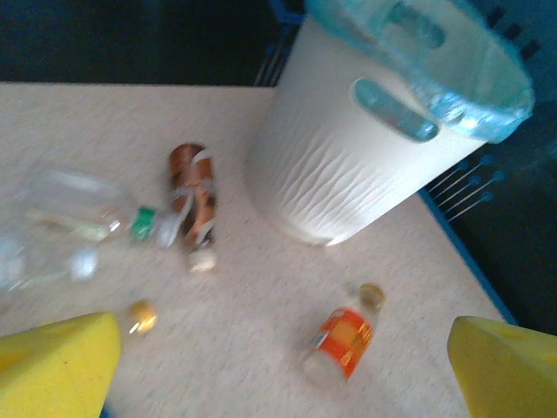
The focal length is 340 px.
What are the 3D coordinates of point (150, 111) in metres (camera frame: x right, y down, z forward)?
(-0.203, -0.155, 0.536)

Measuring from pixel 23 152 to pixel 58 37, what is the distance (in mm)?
160

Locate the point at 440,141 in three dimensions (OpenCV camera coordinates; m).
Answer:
(0.152, -0.063, 0.316)

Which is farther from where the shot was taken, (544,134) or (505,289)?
(505,289)

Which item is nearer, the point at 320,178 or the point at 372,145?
the point at 372,145

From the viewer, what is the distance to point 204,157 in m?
0.450

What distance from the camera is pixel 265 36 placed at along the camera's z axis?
0.583 meters

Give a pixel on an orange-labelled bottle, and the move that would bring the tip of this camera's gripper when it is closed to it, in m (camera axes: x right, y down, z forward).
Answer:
[344,344], offset (0.073, 0.119, 0.289)

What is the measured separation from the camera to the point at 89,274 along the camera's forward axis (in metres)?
0.341

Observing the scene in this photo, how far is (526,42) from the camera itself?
0.542 metres

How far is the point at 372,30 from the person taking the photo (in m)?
0.276

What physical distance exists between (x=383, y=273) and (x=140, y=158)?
0.412 meters

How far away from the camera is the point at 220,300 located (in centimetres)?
41.8

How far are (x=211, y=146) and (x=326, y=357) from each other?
35.5 centimetres

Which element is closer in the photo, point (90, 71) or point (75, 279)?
point (75, 279)

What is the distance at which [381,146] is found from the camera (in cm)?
33.4

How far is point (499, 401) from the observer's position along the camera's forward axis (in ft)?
0.239

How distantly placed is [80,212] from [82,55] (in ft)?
0.842
